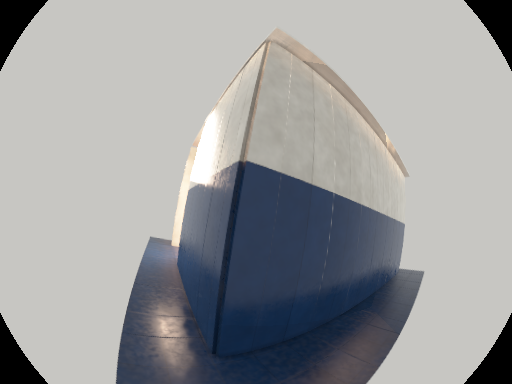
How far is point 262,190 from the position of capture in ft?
3.230

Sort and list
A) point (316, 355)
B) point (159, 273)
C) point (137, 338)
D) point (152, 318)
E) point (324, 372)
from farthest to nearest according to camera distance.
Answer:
point (159, 273)
point (152, 318)
point (316, 355)
point (137, 338)
point (324, 372)

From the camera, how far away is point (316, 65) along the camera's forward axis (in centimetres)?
137.0

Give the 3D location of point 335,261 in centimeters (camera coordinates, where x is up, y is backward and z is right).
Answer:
(-62.7, -133.6, 71.8)

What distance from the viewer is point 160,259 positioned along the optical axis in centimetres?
249.4

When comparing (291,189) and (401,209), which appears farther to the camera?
(401,209)

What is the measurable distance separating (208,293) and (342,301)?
1.438 m

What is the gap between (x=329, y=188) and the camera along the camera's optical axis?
1.327m

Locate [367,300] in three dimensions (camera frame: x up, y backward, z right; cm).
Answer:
(-154.9, -171.6, 159.1)

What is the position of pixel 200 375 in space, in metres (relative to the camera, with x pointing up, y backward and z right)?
(-1.042, -0.521, -0.315)

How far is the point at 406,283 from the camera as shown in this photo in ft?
6.931

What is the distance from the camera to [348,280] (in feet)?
4.837

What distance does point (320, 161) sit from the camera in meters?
1.291

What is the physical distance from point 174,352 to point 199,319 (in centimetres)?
39.7

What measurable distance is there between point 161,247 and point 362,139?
425.4cm

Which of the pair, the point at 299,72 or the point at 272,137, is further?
the point at 299,72

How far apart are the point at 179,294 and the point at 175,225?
2603 millimetres

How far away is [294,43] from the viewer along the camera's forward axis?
115.6 cm

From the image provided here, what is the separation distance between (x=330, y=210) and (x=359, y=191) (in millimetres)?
635

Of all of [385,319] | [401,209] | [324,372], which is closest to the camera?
[324,372]

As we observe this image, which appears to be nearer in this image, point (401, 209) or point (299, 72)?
point (299, 72)

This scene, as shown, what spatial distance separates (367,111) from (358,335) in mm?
2643

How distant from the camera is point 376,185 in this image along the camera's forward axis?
197.3cm
